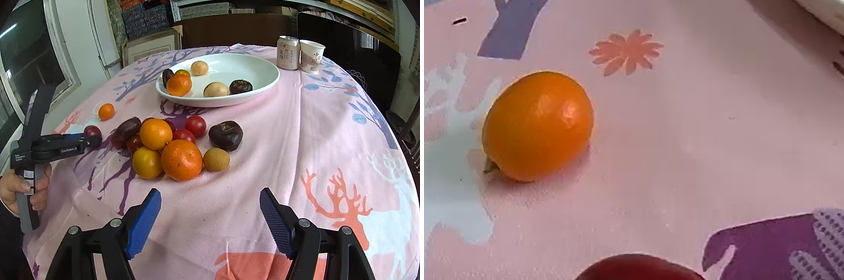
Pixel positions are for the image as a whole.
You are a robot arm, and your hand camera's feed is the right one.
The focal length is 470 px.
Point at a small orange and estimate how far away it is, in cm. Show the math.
Position in the image: (537, 135)
Opposite edges: (482, 150), (591, 101)
Size in pixels = √((591 - 482)² + (150 - 101)²) = 120 px
Physical size ≈ 4.1 cm
Distance = focal length · physical size / size in pixels = 470 · 4.1 / 120 = 16.1 cm
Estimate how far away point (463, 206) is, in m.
0.160
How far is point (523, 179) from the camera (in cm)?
15.9
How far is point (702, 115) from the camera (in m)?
0.183
